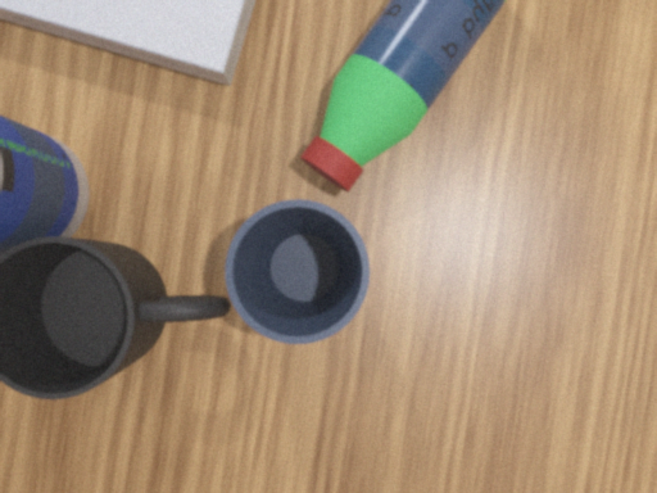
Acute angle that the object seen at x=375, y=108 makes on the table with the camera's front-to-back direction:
36 deg
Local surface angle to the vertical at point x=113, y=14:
90 deg
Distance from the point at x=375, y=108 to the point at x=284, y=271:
99 millimeters
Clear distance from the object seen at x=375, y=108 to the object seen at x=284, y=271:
19 millimeters
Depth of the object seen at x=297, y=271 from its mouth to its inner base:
77 millimeters
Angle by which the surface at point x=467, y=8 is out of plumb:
62 deg
